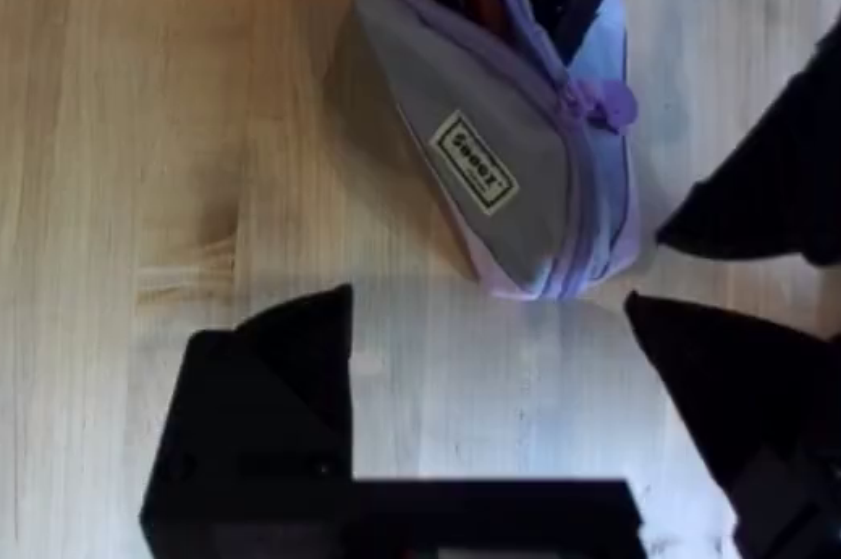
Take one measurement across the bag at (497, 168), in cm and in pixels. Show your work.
Actual size ≈ 10.8 cm
Edges: (495, 36), (499, 294)
Apparent size = √((499 - 495)² + (294 - 36)²) = 258 px
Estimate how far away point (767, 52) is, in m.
0.284
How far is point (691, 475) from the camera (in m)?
0.268
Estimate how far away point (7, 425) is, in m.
0.276
